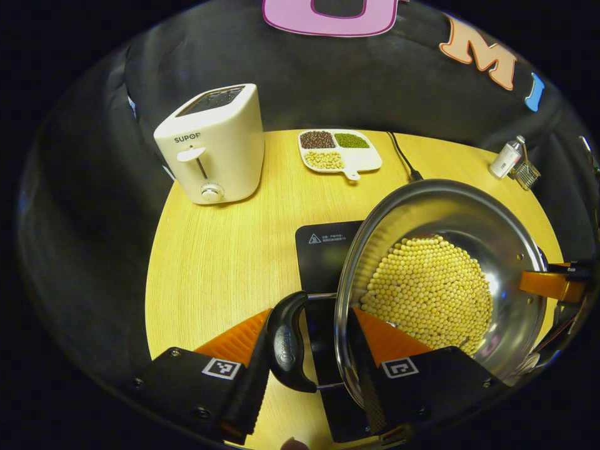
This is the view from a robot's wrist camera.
How far away from the viewer does the yellow wooden tabletop at pixel x=210, y=263 sit? (in m) Just the number.
0.253

Checking: how far is the flat black induction cooktop at pixel x=324, y=249 from my camera right now? (in m) Just the number.
0.215

nearer the camera? the point at x=343, y=334 or the shiny round steel pot at pixel x=449, y=275
point at x=343, y=334

How distant is the point at x=140, y=249 from the shiny round steel pot at pixel x=449, y=275? (in m) Just the number.
0.606

